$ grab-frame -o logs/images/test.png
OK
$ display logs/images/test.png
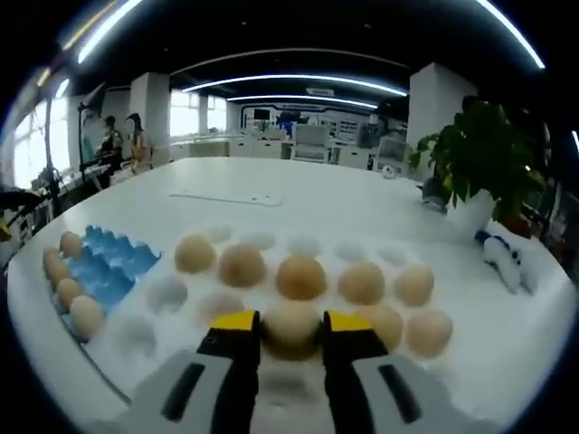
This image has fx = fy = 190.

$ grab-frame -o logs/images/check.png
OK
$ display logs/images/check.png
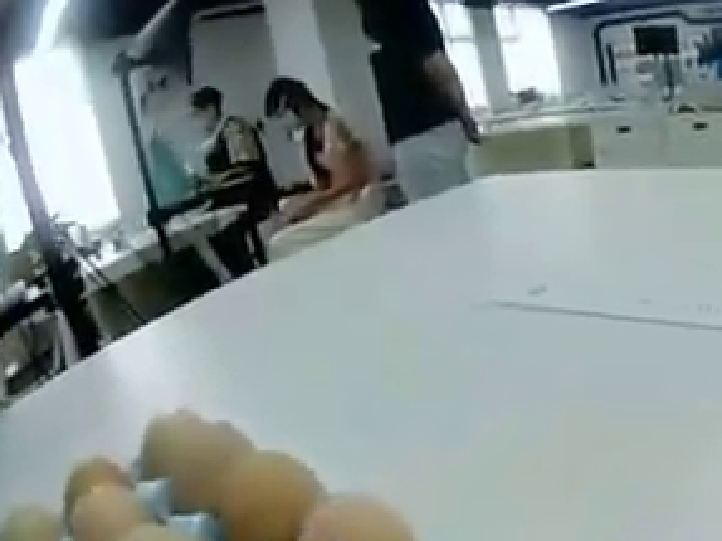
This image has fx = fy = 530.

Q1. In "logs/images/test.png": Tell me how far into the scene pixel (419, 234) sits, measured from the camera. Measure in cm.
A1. 31.2 centimeters, roughly.

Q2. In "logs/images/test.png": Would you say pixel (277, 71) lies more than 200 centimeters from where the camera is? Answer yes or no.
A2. yes

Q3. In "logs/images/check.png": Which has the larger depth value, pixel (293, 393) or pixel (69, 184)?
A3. Pixel (69, 184), by depth.

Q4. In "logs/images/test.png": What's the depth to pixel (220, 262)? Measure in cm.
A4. I'd say 15.5 centimeters.

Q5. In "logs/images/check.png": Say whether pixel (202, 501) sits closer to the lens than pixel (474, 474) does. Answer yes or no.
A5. yes

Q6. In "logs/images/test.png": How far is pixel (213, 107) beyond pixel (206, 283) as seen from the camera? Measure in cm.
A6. About 483.6 centimeters further away.

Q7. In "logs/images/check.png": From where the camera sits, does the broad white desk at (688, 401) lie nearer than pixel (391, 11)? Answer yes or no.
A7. yes

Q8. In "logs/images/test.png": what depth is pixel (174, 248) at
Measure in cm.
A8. The depth is 17.8 centimeters.

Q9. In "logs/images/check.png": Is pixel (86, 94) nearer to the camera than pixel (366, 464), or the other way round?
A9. It's pixel (366, 464).

